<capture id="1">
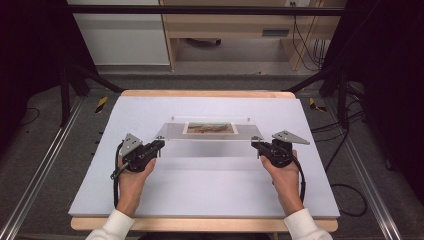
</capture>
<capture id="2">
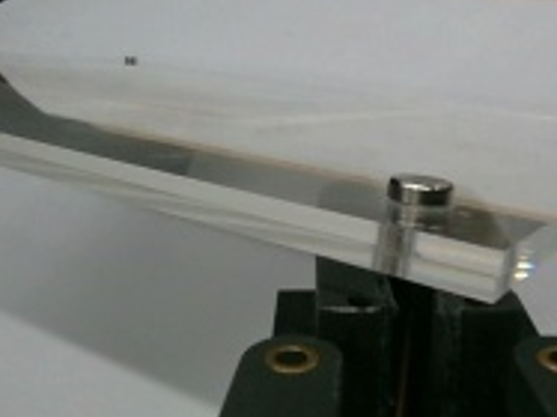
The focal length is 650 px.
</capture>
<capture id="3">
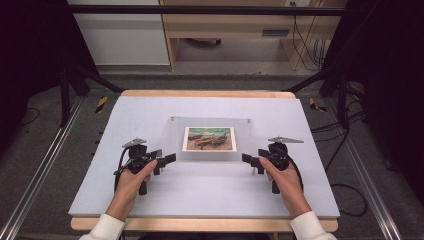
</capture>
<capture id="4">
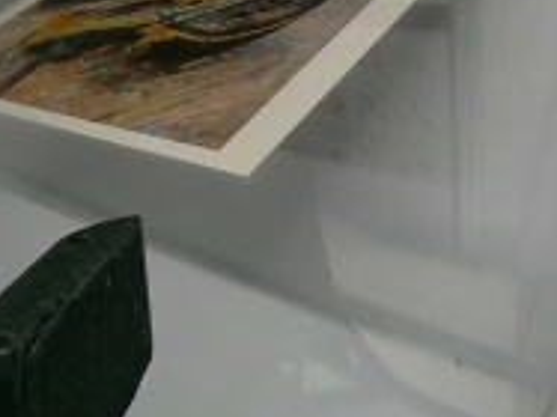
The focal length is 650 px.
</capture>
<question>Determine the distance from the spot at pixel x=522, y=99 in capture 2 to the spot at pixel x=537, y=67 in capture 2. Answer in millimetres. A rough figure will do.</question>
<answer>28 millimetres</answer>
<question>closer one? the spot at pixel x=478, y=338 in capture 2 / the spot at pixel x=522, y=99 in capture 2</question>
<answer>It looks like the spot at pixel x=478, y=338 in capture 2 is nearer.</answer>
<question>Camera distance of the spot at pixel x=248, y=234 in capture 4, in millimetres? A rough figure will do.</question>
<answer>Looks like 198 millimetres.</answer>
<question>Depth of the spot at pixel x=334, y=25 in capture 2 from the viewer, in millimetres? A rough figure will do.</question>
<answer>Approximately 406 millimetres.</answer>
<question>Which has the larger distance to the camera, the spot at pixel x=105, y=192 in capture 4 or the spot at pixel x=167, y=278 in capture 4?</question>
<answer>That would be the spot at pixel x=105, y=192 in capture 4.</answer>
